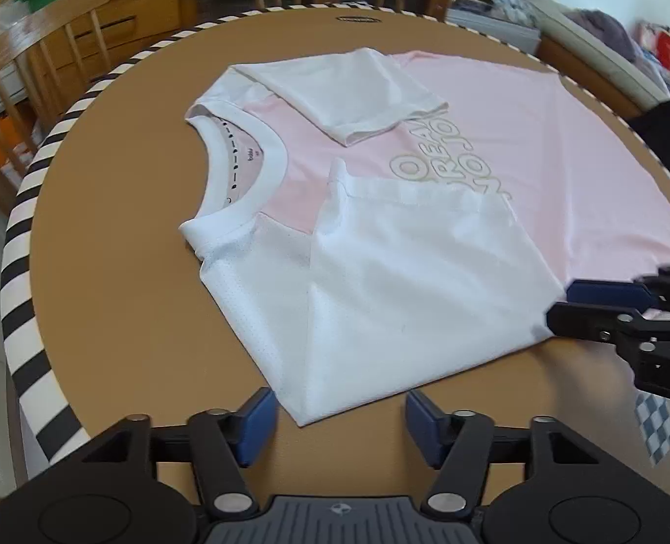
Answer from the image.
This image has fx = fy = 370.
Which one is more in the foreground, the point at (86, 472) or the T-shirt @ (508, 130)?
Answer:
The point at (86, 472) is the nearer one.
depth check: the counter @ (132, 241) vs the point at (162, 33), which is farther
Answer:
The point at (162, 33) is more distant.
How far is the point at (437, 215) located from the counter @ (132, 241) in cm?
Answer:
My estimate is 20.6 cm.
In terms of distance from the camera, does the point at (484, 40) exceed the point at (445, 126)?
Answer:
yep
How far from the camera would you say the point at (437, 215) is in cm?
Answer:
24.4 cm, roughly.
